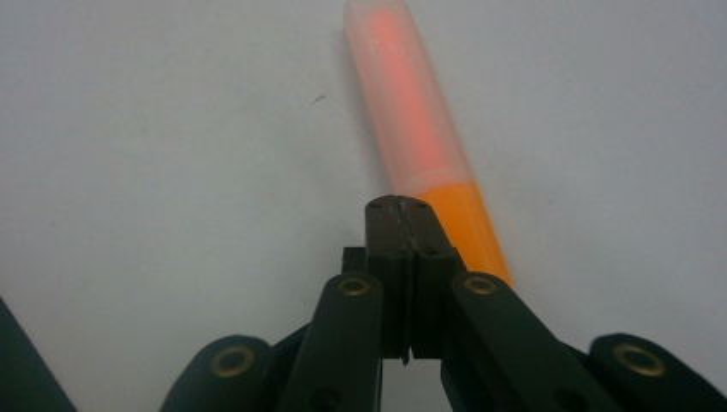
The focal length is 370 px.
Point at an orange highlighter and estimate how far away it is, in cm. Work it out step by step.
Location: (426, 158)
Opposite edges: (385, 158), (455, 131)
Size in pixels = √((455 - 385)² + (158 - 131)²) = 75 px
True size ≈ 2.6 cm
Distance = focal length · true size / size in pixels = 370 · 2.6 / 75 = 12.8 cm
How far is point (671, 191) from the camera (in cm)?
13.8
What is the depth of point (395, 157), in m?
0.126
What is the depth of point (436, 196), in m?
0.117
